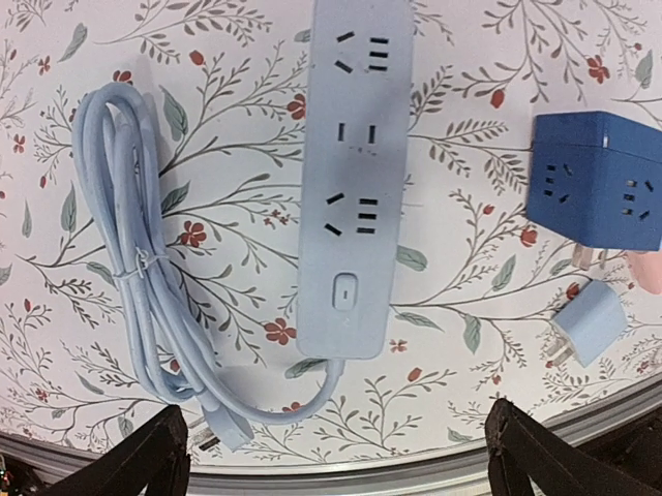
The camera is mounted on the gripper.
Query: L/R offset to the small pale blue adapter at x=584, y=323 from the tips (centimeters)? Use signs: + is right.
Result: 15.2
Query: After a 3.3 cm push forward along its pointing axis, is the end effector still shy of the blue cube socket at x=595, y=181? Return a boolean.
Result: true
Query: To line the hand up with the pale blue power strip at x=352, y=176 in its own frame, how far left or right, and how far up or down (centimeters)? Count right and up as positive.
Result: (0.7, 5.2)
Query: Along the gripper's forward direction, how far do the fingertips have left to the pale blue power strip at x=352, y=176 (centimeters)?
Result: 8.2
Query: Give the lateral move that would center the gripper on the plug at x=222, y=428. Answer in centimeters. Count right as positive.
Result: -6.4
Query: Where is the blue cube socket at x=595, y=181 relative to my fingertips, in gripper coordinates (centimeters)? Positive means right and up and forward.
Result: (10.9, 6.2, 5.5)
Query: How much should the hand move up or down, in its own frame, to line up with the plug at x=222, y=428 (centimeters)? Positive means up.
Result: -8.4
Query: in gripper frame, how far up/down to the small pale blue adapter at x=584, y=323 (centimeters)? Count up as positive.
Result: -2.8
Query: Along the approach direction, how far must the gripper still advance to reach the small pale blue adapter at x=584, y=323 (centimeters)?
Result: 7.4
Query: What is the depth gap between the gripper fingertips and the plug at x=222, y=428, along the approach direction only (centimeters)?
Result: 5.7
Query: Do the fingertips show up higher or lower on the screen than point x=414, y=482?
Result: higher
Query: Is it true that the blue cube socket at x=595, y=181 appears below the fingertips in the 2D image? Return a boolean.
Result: false
